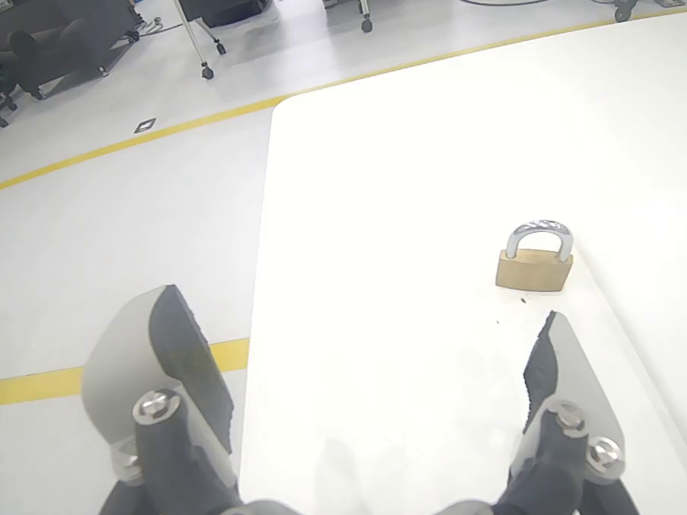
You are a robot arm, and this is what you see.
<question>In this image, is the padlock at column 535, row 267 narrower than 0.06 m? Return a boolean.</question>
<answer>True</answer>
